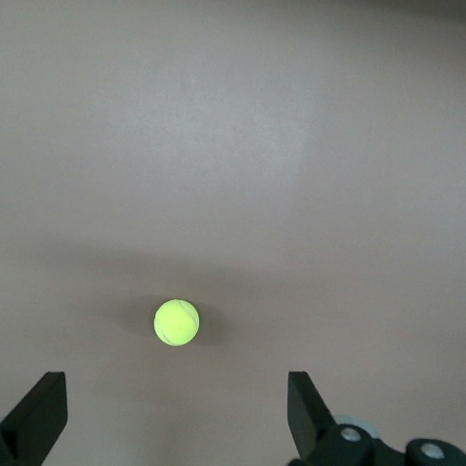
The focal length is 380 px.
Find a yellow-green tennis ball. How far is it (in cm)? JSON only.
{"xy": [176, 320], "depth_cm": 52.3}
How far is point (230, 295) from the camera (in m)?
0.56
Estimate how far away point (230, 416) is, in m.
0.59
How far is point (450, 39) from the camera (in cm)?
50.4
